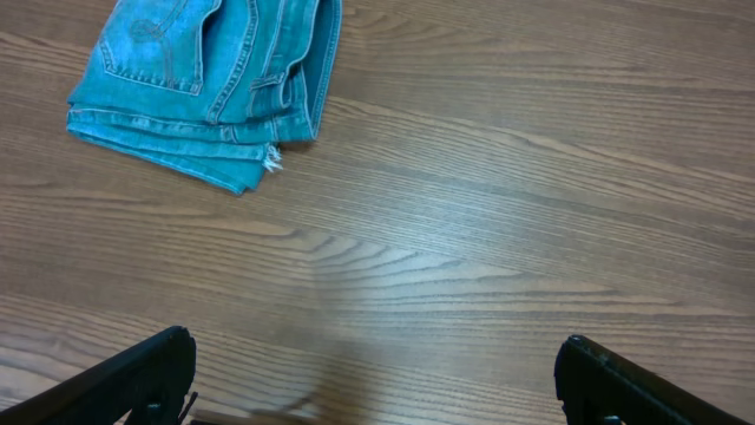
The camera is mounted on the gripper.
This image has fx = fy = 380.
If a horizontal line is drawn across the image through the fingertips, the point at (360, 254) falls above it.
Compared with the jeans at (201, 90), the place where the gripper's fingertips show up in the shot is lower.
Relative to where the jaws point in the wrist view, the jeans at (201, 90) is 1.2 cm up.
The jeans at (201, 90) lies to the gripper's left.
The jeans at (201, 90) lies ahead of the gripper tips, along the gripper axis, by 34.2 cm.
